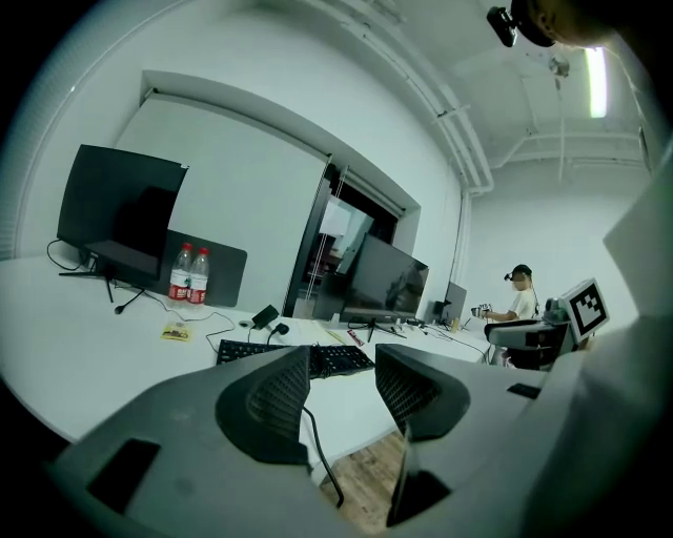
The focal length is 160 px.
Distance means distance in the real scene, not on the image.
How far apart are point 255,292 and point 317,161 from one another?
84.9cm

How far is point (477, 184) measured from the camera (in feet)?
5.366

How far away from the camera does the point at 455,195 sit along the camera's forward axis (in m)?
1.721

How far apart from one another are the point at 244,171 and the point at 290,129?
0.374 meters

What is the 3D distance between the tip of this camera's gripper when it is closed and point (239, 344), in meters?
0.365

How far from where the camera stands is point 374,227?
54.63 inches

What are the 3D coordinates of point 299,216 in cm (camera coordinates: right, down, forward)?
(-22.2, -29.3, 85.8)

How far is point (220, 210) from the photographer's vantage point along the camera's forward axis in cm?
63.4

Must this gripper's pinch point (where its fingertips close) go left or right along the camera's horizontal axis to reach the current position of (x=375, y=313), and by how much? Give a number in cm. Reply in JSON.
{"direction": "right", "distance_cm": 17.4}

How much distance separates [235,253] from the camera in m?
0.537

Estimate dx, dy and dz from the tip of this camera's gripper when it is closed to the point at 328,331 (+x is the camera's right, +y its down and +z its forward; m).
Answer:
(-0.052, 0.222, 0.556)

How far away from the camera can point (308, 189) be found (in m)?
0.862

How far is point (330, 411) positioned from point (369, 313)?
0.506 metres

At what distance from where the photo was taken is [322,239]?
112.2 cm

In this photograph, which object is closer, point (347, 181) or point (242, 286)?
point (242, 286)

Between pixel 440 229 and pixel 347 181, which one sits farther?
pixel 440 229

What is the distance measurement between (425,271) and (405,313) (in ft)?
0.958

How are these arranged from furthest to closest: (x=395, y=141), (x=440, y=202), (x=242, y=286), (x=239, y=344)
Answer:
(x=440, y=202), (x=395, y=141), (x=242, y=286), (x=239, y=344)

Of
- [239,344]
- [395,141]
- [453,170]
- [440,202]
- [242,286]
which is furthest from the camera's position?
[453,170]

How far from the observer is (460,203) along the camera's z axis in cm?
183.4

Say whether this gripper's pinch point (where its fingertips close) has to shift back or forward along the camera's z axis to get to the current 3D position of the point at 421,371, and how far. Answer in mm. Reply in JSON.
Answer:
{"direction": "back", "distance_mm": 52}

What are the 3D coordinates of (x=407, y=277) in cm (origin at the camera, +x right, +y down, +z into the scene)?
(37.9, 5.1, 83.2)

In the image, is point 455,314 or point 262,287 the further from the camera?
point 455,314

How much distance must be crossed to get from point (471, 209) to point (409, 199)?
1.637m

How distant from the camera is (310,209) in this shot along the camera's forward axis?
2.910 feet

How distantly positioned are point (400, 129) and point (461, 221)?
1.530 metres

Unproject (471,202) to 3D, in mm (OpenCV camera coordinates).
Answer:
(2035, -1021, 1905)
